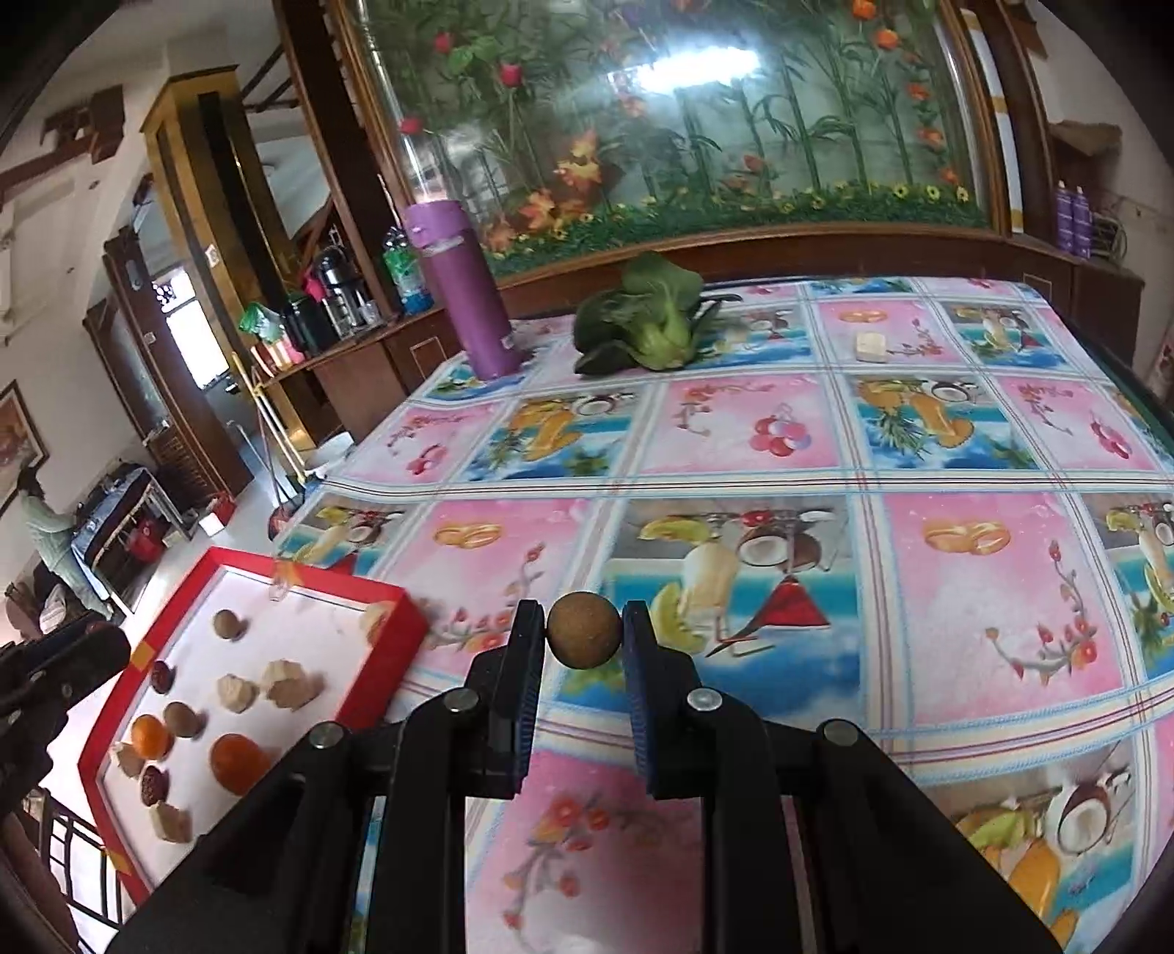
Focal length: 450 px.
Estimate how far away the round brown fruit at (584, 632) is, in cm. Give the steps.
Real span ≈ 2.0 cm
Edges: (584, 591), (584, 668)
Span in the image = 668 - 591 = 77 px
Depth = focal length * real span / span in the image = 450 * 2.0 / 77 = 11.7 cm
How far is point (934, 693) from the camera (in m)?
0.120
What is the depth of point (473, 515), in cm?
29.7
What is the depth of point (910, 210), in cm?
81.2
